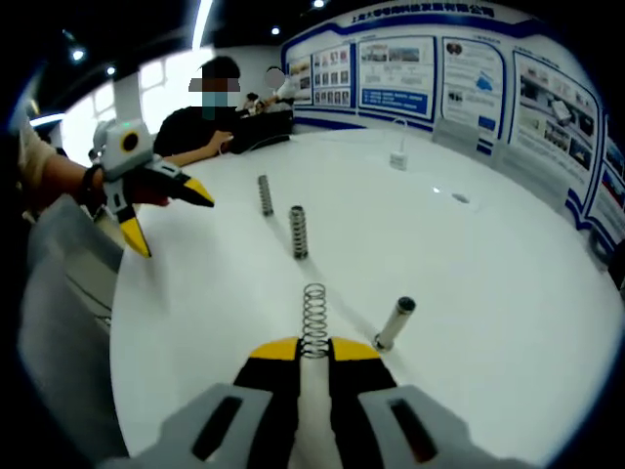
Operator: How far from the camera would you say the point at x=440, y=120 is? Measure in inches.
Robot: Its depth is about 55.1 in.
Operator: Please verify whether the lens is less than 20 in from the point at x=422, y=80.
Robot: No
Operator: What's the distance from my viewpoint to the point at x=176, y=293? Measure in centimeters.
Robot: 17.5 cm.
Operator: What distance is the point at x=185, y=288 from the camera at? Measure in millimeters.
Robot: I'd estimate 181 mm.
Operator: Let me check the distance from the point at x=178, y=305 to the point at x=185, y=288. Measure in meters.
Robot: Estimated: 0.022 m.
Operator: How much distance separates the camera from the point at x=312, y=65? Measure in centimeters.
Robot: 264.3 cm, roughly.
